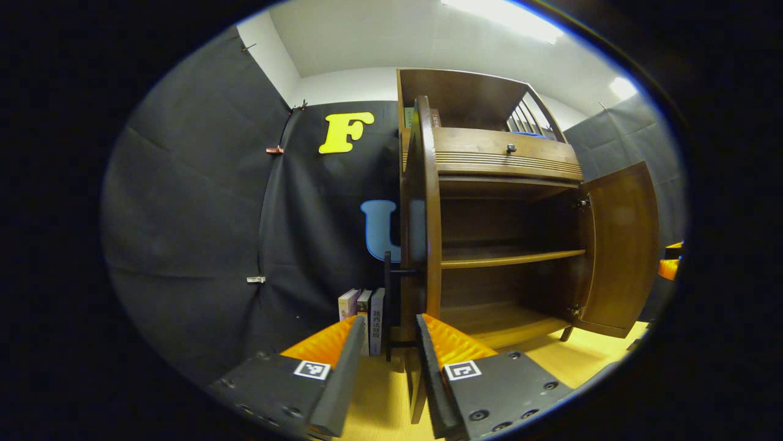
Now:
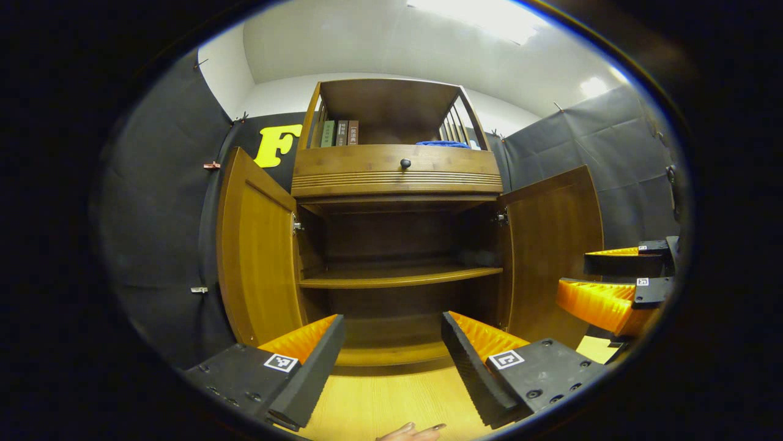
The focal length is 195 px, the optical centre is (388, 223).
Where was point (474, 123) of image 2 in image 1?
[547, 116]
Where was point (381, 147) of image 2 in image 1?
[483, 131]
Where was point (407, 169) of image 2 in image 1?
[511, 154]
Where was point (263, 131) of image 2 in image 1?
[329, 117]
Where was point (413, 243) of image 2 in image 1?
[496, 230]
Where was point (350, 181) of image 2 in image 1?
[466, 160]
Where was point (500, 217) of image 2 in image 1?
[583, 202]
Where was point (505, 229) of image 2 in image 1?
[587, 214]
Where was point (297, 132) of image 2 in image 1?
[367, 119]
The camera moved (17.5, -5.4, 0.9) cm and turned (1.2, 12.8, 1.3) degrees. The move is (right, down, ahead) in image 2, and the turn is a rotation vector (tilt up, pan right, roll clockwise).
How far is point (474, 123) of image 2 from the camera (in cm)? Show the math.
Match in image 1: (547, 116)
Lens distortion: too large to triangulate
Depth ~ 57.5 cm
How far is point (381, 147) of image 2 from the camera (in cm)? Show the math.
Match in image 1: (483, 131)
Lens distortion: too large to triangulate
Depth ~ 47.8 cm
